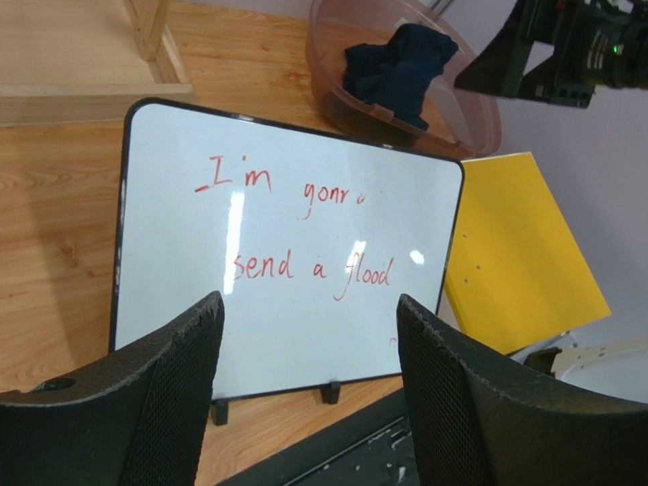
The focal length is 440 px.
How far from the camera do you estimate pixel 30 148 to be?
499 mm

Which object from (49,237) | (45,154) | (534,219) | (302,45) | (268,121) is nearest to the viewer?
(268,121)

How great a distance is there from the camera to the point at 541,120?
0.861 meters

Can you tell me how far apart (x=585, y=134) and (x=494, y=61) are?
0.485 metres

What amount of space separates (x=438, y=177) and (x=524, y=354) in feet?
1.011

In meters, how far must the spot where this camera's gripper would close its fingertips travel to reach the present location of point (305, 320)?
0.359

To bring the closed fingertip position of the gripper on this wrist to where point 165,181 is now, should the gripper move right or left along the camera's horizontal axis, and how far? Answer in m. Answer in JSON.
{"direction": "left", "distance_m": 0.138}

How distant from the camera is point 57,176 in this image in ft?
1.649

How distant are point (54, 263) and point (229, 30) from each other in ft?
1.655

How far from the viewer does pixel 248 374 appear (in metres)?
0.475

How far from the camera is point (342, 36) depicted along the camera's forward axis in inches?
35.15

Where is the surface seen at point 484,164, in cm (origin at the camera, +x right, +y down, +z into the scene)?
(27.8, -13.6, 76.6)

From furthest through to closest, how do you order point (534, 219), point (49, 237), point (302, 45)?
point (302, 45), point (534, 219), point (49, 237)

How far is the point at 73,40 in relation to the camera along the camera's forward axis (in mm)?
582

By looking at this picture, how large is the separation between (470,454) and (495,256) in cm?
66.6

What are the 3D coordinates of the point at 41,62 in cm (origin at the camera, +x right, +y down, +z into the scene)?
(-36.0, -23.0, 54.5)

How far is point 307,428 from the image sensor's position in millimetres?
532

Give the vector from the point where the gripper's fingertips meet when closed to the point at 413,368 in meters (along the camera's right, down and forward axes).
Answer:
(0.030, 0.014, -0.027)

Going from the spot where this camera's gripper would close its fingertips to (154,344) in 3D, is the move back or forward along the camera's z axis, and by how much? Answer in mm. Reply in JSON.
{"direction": "back", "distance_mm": 52}

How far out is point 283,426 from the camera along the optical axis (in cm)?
51.8

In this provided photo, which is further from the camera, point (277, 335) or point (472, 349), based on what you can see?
point (277, 335)

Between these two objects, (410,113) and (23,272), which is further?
(410,113)

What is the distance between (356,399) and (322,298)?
16.9 cm

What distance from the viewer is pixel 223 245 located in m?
0.431

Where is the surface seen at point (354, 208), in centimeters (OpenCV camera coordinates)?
(3.5, -4.0, 50.6)

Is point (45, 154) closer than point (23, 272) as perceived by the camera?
No

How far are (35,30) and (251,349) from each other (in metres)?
0.503
